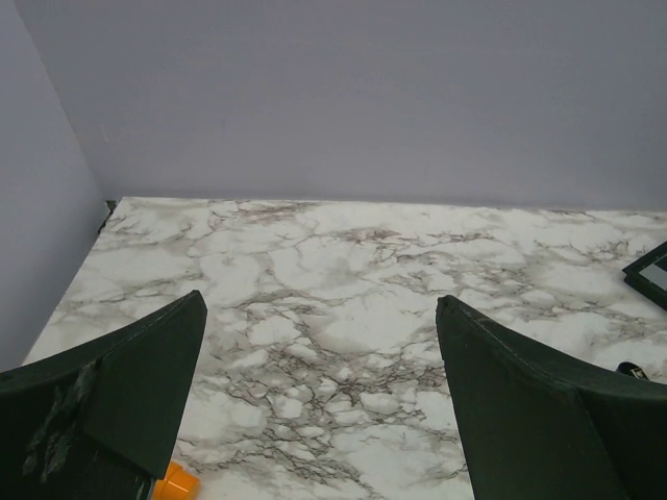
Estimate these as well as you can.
Prompt: Please report the distance between the lens and the spot at (38, 343). Answer in centimetres.
Response: Approximately 45.4 cm

Prompt: From where this photo was taken, how far away is the spot at (499, 350) in centimetres?
Response: Approximately 9.3 cm

Prompt: Is the spot at (178, 399) further away from the camera than the spot at (433, 259)?
Response: No

Prompt: Range to the spot at (458, 361) in centimetres?
Response: Approximately 12.4 cm

Prompt: Which is the more distant of the spot at (328, 389) and the spot at (21, 407)?
Response: The spot at (328, 389)

Prompt: I want to know how far the spot at (433, 259) is from the spot at (38, 343). Answer in centimetres.
Response: Approximately 49.6 cm

